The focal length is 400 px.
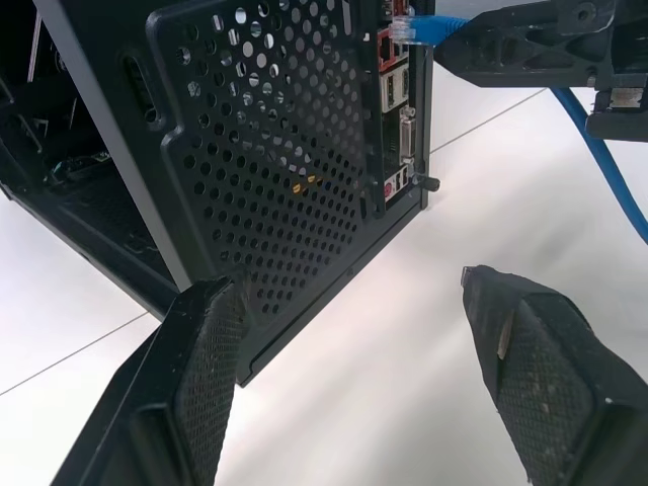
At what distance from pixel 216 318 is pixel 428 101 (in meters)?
0.216

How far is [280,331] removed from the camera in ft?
0.668

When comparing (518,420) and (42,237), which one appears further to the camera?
(42,237)

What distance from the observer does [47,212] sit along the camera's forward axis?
0.340 metres

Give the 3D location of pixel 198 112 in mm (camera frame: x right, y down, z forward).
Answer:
(-41, -43, 130)

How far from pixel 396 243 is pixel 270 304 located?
107mm

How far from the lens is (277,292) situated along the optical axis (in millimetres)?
191

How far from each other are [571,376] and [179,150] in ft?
0.395

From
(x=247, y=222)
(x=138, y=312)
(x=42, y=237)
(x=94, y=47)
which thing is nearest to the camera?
(x=94, y=47)

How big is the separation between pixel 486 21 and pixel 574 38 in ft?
0.112

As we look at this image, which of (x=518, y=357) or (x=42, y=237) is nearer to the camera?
(x=518, y=357)

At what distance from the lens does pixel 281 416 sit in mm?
180

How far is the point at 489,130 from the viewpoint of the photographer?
35.8 cm

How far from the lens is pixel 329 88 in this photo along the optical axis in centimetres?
17.3

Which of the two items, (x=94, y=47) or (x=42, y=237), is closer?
(x=94, y=47)

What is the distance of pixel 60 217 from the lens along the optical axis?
331mm

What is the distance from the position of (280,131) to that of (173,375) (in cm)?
11.8

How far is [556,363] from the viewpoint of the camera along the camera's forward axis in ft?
0.210

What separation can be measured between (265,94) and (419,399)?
0.472 ft

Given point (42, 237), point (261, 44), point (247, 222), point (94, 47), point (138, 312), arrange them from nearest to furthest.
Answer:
1. point (94, 47)
2. point (261, 44)
3. point (247, 222)
4. point (138, 312)
5. point (42, 237)

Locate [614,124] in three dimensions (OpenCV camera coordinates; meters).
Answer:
(0.091, -0.038, 0.124)

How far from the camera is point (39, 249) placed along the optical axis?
31.3 centimetres

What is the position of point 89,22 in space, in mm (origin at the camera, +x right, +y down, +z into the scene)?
(-60, -57, 100)
